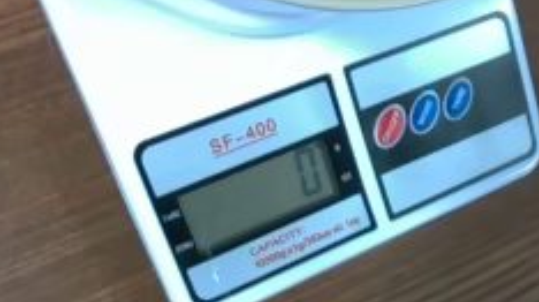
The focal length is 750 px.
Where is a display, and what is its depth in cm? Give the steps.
Pixel: (282, 185)
Edges: (190, 227), (330, 169)
Apparent span = √((330 − 190)² + (227 − 169)²) = 152 px
Physical span ≈ 5.0 cm
Depth = focal length × physical span / apparent span = 750 × 5.0 / 152 = 24.7 cm
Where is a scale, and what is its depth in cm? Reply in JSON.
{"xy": [302, 132], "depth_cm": 24.3}
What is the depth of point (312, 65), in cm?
24.0
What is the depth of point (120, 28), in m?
0.215
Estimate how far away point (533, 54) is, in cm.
30.1
